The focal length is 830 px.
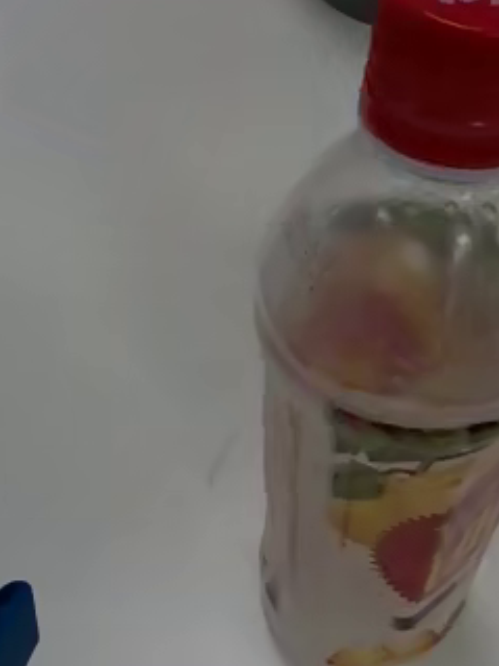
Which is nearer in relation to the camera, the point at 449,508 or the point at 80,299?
the point at 449,508

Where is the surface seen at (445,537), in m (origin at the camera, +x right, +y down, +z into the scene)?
(0.044, 0.046, 0.180)

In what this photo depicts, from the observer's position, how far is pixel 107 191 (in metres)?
0.409

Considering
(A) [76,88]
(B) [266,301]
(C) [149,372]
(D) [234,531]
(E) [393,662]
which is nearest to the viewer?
(B) [266,301]

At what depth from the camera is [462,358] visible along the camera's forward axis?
140mm

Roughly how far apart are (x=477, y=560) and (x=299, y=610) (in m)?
0.051

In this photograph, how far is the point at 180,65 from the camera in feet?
1.618

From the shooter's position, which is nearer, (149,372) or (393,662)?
(393,662)

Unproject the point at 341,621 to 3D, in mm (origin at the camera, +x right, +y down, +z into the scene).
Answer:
(25, 77, 216)

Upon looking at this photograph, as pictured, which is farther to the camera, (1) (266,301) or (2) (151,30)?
(2) (151,30)

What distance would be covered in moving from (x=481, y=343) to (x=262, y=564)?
15.0 cm

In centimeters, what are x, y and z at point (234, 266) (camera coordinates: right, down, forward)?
(-0.6, -3.0, 37.6)

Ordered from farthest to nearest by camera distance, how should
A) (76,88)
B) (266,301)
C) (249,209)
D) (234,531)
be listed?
1. (76,88)
2. (249,209)
3. (234,531)
4. (266,301)

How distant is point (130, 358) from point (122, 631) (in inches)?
4.52

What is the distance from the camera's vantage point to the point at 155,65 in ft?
1.612

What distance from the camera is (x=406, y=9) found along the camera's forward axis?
4.51 inches

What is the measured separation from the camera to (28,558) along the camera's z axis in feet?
0.896

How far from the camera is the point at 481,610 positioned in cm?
26.3

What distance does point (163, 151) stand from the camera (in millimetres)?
433

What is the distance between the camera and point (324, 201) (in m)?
0.145

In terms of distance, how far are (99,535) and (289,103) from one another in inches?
11.15

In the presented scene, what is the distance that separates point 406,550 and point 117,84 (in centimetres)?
36.5
